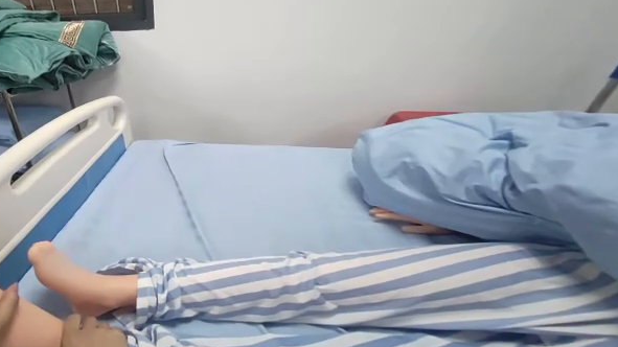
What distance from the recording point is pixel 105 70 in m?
1.156

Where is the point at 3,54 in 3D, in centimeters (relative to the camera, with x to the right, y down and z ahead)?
(-83.7, -44.4, 64.3)

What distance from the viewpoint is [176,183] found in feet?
2.712

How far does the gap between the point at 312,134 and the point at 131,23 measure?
3.260 ft

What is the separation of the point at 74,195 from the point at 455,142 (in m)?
0.781

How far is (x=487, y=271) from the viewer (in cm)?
66.8

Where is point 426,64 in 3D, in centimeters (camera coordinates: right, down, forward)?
(39.9, -52.5, 141.2)

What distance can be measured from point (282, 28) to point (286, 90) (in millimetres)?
293

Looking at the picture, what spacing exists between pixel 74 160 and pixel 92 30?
2.576ft

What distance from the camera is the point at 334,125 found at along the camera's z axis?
1384 millimetres

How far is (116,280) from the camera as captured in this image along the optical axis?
1.511 ft

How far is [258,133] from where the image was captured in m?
1.348

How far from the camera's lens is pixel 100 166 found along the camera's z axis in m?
0.757

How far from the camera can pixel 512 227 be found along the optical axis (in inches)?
29.77

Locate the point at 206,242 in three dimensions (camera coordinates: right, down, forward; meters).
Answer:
(-0.194, 0.189, 0.674)

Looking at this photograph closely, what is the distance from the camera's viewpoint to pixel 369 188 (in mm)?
889

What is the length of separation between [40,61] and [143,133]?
25.05 inches

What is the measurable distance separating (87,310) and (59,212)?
0.864 feet
